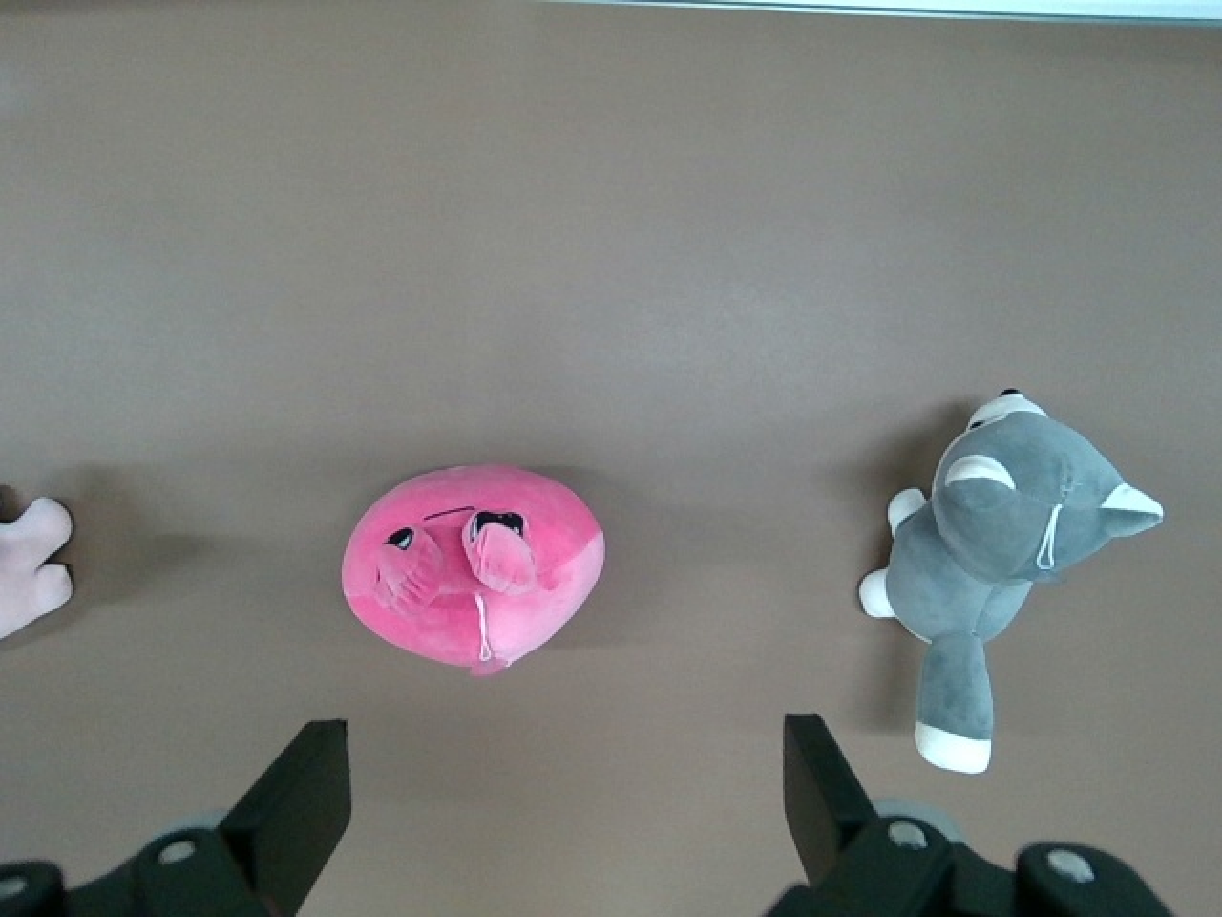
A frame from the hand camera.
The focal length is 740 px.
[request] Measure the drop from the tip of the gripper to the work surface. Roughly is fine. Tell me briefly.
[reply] The tips are 18in up.
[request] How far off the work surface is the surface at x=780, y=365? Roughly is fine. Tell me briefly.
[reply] Its height is 0in.
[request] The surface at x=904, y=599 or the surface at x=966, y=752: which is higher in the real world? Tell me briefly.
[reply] It's the surface at x=966, y=752.
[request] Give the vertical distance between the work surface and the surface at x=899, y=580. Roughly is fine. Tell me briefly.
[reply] It's 2in up.
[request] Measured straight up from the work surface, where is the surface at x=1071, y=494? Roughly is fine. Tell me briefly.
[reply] Its height is 6in.
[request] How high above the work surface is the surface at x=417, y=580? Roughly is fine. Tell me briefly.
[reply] It's 8in up.
